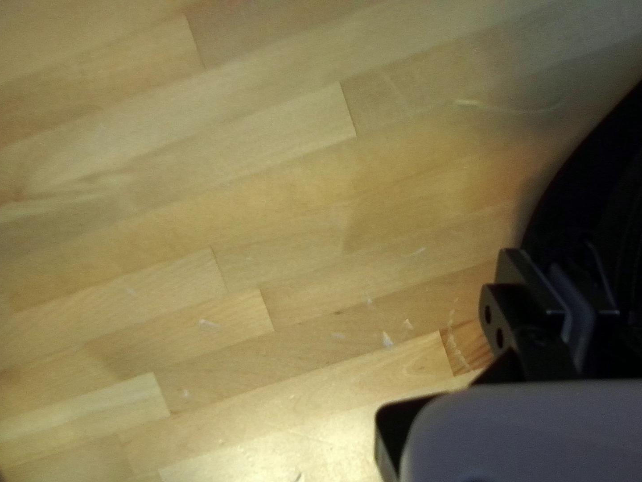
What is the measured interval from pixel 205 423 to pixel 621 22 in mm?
305

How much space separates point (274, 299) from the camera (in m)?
0.259

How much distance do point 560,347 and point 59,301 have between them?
256mm

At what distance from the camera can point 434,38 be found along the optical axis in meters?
0.236

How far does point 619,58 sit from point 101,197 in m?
0.275

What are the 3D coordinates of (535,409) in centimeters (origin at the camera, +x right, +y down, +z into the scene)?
(3.5, 2.8, 7.5)

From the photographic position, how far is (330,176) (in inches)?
9.77

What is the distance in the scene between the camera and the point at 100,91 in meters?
0.250

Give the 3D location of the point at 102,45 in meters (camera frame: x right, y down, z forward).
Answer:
(-0.110, -0.099, 0.247)

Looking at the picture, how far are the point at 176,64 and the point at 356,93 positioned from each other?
93 mm

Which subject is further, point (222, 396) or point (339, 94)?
point (222, 396)

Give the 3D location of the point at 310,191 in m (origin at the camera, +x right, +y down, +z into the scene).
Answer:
(-0.006, -0.026, 0.250)

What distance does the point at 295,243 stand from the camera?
0.254m

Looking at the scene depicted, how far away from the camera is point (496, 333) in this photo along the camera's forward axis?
135 mm

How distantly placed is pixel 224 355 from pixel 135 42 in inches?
6.70

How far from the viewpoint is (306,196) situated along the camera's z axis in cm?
25.0

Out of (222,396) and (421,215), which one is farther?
(222,396)

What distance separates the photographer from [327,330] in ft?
0.850

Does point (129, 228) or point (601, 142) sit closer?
point (601, 142)

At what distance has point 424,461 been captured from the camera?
0.070 meters

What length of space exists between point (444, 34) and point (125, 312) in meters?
0.223
